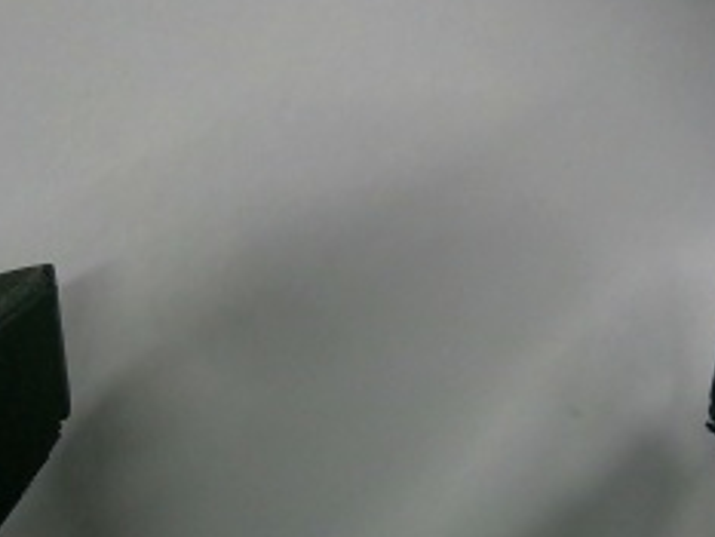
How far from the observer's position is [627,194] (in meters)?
0.134

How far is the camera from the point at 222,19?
145 mm

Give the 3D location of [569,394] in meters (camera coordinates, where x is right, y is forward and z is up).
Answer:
(0.037, 0.119, -0.022)

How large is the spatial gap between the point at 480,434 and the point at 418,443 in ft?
0.035

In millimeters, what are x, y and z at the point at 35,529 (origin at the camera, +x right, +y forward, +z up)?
(-51, 105, -41)

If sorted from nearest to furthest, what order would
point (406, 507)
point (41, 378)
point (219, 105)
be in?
point (41, 378)
point (406, 507)
point (219, 105)

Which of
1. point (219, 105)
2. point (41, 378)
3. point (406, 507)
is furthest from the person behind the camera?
point (219, 105)

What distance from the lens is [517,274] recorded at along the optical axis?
126 millimetres

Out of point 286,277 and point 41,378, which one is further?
point 286,277

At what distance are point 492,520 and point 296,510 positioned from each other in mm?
32

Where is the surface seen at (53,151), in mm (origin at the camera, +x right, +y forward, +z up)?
(-61, 130, 23)

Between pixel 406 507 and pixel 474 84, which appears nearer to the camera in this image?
pixel 406 507

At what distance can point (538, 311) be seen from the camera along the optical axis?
124 mm

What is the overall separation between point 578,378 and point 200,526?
2.70 inches

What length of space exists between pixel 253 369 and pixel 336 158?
46mm

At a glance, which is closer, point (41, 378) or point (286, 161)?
point (41, 378)

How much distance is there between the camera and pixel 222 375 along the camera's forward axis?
0.380 ft

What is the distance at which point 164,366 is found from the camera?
115mm

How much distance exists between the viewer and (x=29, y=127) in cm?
13.1

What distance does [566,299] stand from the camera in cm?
12.5

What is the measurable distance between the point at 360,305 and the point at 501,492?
3.9cm

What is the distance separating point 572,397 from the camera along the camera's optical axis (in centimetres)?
11.8

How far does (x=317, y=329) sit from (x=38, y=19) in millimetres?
94
